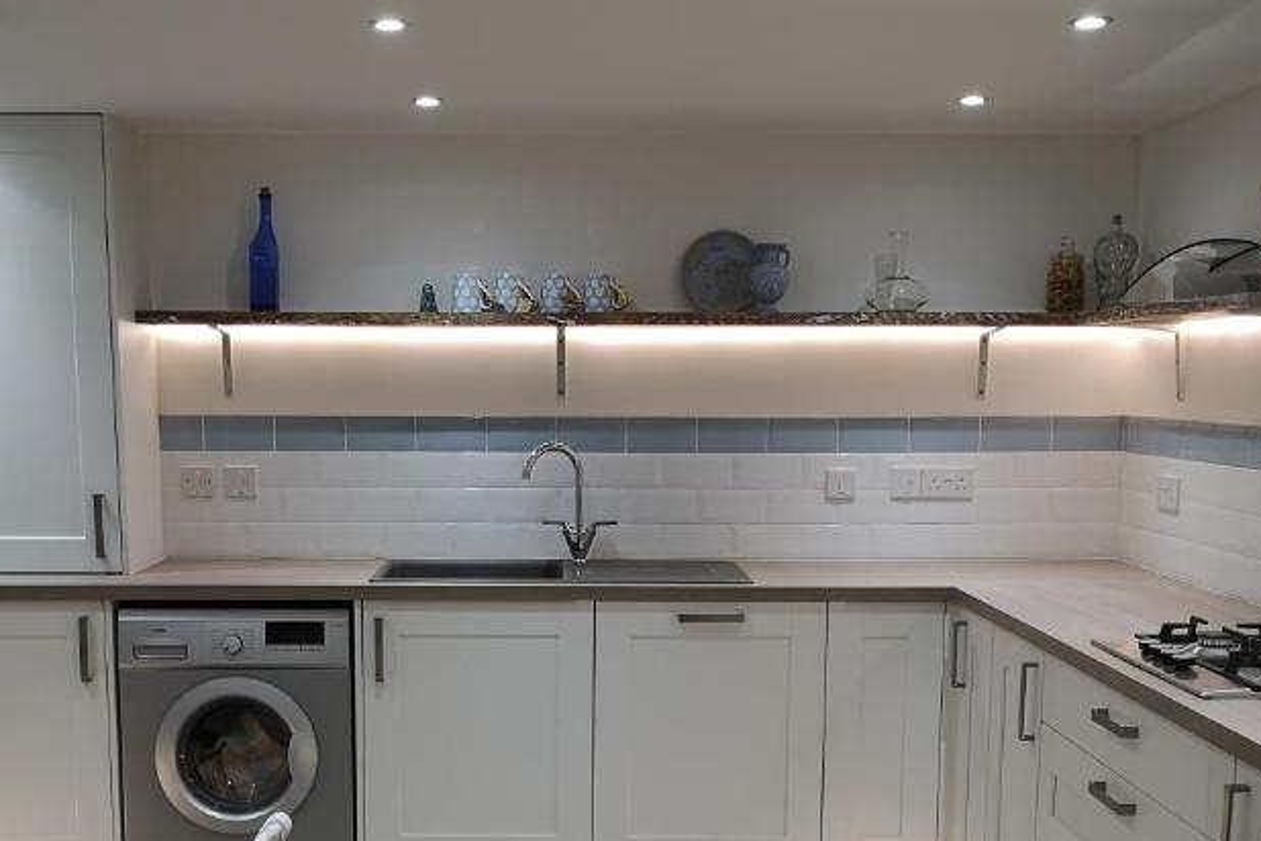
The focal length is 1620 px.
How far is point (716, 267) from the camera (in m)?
4.64
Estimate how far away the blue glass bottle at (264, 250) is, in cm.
459.8
